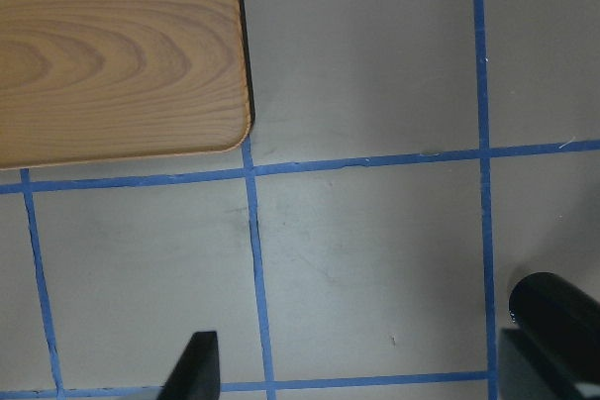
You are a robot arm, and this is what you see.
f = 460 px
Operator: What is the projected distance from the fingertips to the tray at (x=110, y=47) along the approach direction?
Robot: It's 323 millimeters.
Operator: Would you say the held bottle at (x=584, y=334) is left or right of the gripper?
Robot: Right, that's it.
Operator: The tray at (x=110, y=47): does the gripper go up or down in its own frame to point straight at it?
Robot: For pointing at the tray at (x=110, y=47), the required vertical shift in the end effector's frame is up.
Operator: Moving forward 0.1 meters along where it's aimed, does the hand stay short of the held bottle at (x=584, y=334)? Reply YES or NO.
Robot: YES.
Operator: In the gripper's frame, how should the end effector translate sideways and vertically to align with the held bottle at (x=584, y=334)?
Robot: In the gripper frame, pointing the fingers straight at the held bottle at (x=584, y=334) calls for a shift of 183 millimeters right and 78 millimeters down.
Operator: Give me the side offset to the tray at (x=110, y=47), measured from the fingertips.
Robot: 226 millimeters left to line up with the tray at (x=110, y=47).
